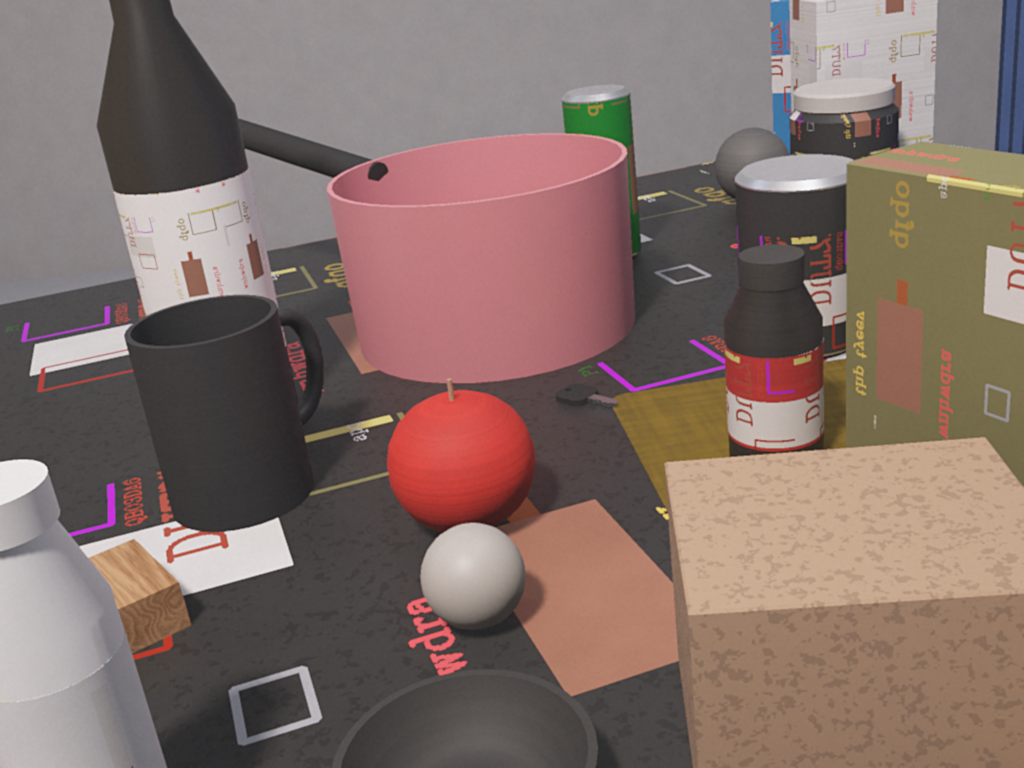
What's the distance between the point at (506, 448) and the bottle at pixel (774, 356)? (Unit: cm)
Approximately 13.1 cm.
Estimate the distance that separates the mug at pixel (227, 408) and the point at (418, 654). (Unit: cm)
Approximately 16.4 cm.
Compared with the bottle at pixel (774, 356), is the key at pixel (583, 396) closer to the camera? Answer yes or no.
No.
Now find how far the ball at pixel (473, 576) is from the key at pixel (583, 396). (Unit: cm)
Approximately 23.1 cm.
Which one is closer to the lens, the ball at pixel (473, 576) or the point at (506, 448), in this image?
The ball at pixel (473, 576).
